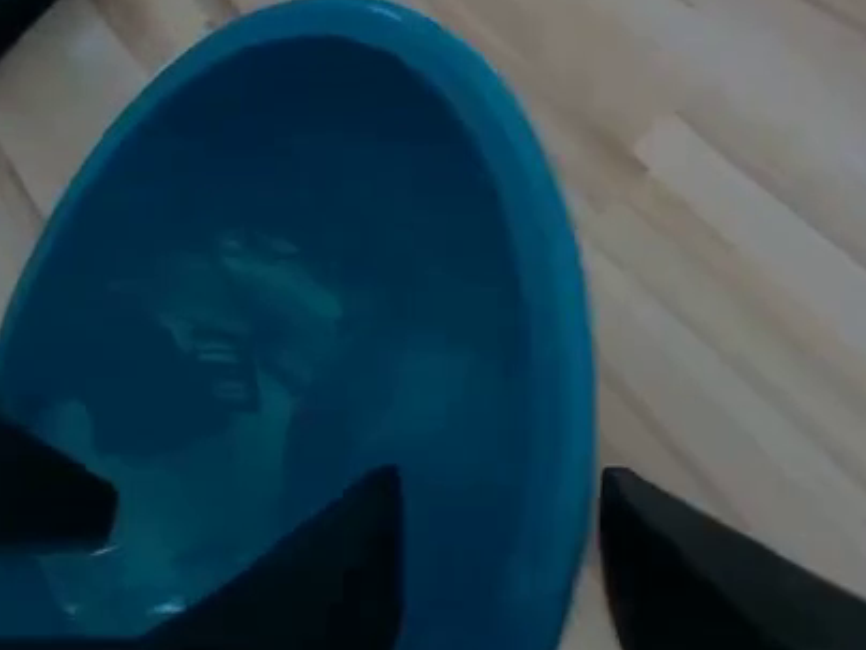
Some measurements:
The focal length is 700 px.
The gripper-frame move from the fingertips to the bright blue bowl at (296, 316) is 4.5 cm left, 0.8 cm up and 7.1 cm forward.
